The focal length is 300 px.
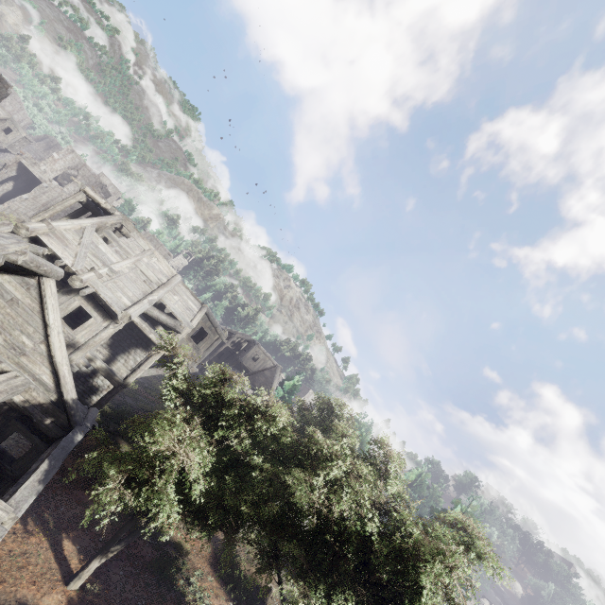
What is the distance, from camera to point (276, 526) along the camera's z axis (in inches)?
385

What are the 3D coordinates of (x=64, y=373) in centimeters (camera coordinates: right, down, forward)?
(-761, 228, 968)

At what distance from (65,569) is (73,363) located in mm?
7270

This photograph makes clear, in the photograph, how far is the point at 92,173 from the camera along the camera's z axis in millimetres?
42125

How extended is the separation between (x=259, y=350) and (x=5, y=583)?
1229 inches

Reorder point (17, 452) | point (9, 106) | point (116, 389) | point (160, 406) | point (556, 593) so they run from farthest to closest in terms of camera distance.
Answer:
point (556, 593), point (9, 106), point (160, 406), point (116, 389), point (17, 452)

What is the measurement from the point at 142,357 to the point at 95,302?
5.93 metres

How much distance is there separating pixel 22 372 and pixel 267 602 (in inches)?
569

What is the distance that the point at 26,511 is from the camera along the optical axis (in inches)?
400

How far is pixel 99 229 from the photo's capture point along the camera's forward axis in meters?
16.2

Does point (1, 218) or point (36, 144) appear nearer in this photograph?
point (1, 218)

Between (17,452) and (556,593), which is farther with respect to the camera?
(556,593)

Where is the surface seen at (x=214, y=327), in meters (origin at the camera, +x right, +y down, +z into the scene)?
(-5.76, 1.63, 19.72)

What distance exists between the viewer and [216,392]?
948 centimetres

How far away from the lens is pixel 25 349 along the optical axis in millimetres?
9414

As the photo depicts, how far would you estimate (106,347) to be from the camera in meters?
17.3

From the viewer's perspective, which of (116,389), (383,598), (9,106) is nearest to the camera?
(383,598)

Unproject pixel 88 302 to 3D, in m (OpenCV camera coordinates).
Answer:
(-9.25, 0.02, 13.06)

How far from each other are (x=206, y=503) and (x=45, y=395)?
6.11 m

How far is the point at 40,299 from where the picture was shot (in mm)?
9594

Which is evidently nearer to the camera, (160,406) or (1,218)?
(160,406)

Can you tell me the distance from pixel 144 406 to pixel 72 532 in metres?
13.5

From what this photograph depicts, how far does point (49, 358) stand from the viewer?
966 centimetres
